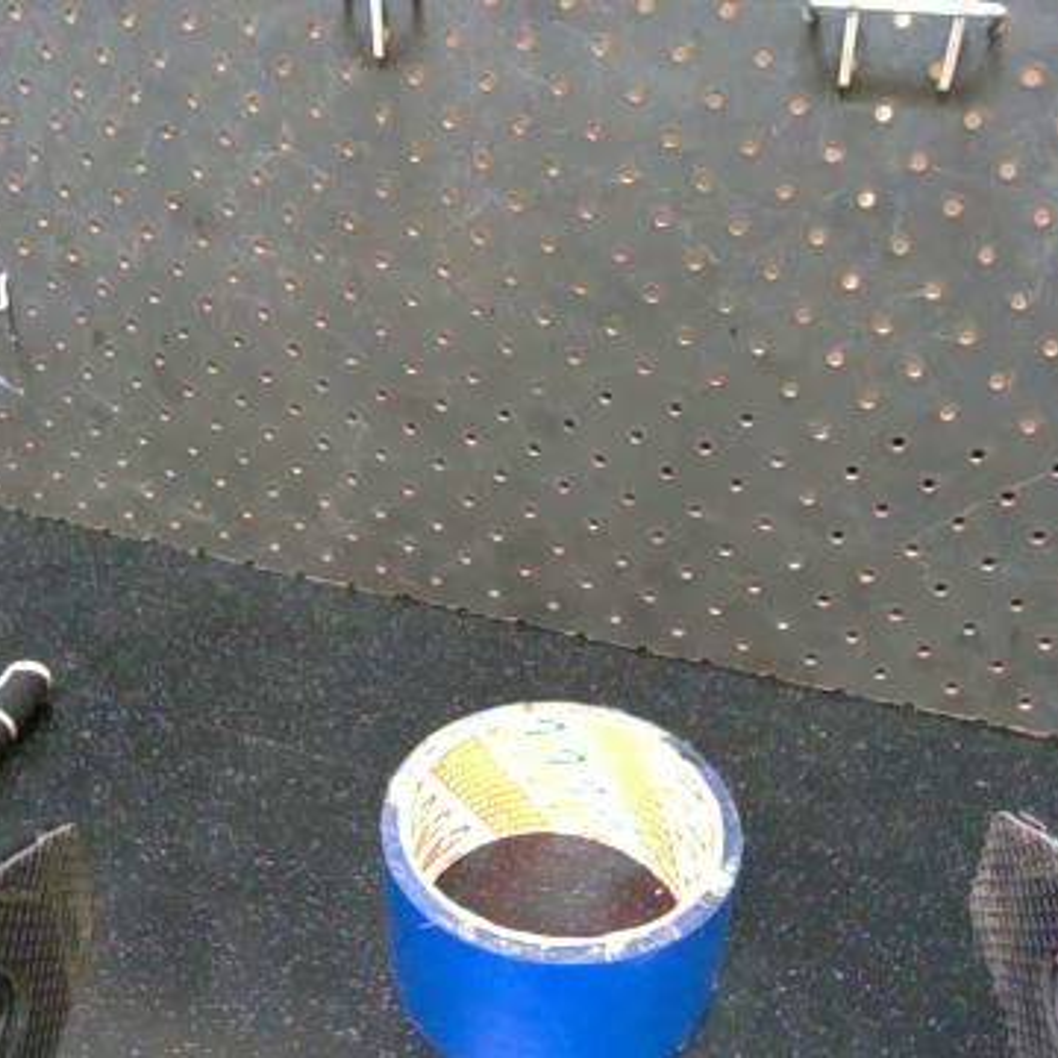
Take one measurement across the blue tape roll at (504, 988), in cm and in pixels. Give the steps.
Physical size ~ 8.2 cm
Edge pixels: (386, 880), (733, 880)
Size in the image = 733 - 386 = 347 px
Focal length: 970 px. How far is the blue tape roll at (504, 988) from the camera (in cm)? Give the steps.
Distance from the camera = focal length * physical size / size in the image = 970 * 8.2 / 347 = 22.9 cm
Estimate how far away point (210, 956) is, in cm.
26.6
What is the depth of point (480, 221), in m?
0.343
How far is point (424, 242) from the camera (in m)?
0.353
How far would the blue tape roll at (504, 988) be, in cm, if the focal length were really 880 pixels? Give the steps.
Distance from the camera = focal length * physical size / size in the image = 880 * 8.2 / 347 = 20.8 cm
